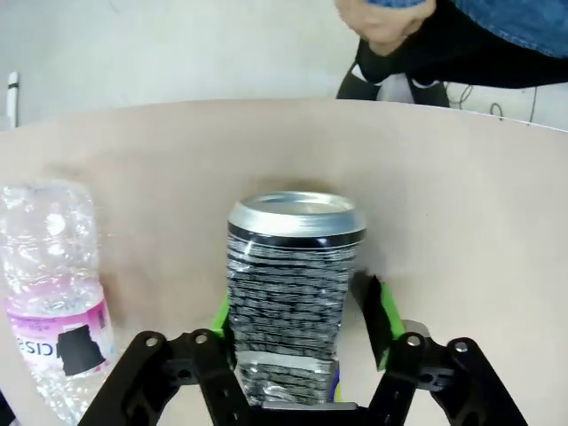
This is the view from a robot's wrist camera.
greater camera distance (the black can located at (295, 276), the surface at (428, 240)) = the surface at (428, 240)
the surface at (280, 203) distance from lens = 11cm
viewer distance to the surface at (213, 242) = 15cm
